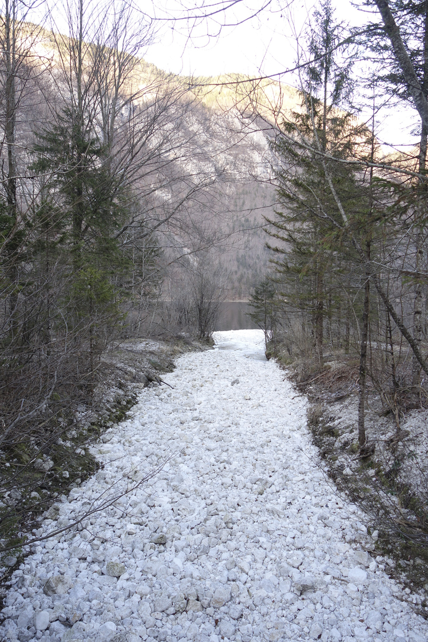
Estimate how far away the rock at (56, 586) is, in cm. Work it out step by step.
Endpoints: (43, 586), (72, 586)
Physical size ≈ 20.0 cm
Apparent size = 72 - 43 = 29 px
Focal length ≈ 320 px
Distance = focal length · physical size / apparent size = 320 · 20.0 / 29 = 220.7 cm
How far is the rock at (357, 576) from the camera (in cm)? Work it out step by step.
Endpoints: (347, 576), (367, 576)
Physical size ≈ 14.7 cm
Apparent size = 367 - 347 = 20 px
Distance = focal length · physical size / apparent size = 320 · 14.7 / 20 = 235.2 cm
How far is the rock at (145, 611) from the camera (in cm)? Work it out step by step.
Endpoints: (140, 602), (147, 618)
Physical size ≈ 12.0 cm
Apparent size = √((147 - 140)² + (618 - 602)²) = 17 px
Distance = focal length · physical size / apparent size = 320 · 12.0 / 17 = 225.9 cm
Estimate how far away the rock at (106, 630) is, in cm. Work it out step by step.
Endpoints: (95, 641), (114, 623)
Physical size ≈ 16.2 cm
Apparent size = √((114 - 95)² + (641 - 623)²) = 26 px
Distance = focal length · physical size / apparent size = 320 · 16.2 / 26 = 199.4 cm
